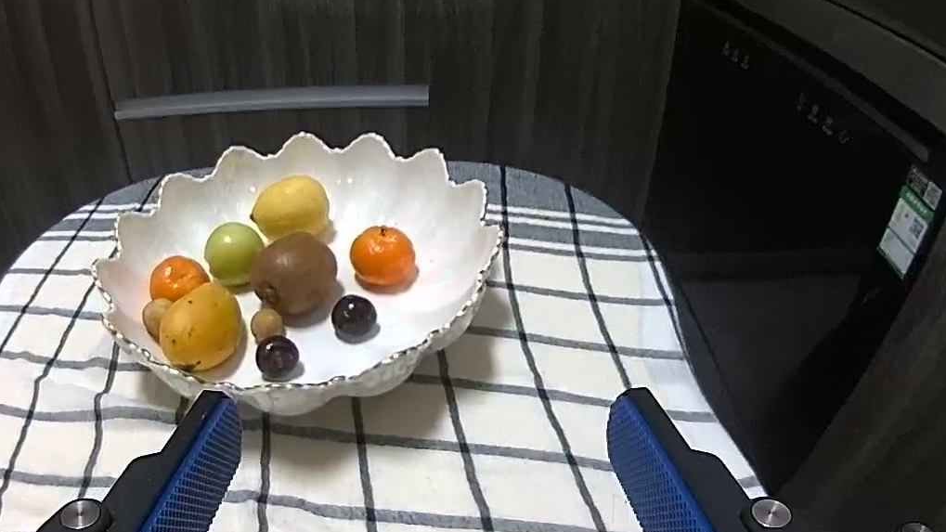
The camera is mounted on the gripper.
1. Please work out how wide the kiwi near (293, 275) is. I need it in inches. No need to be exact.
approximately 2 inches
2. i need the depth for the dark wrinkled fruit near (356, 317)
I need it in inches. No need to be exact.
approximately 15 inches
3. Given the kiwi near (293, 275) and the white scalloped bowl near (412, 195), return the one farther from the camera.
the white scalloped bowl
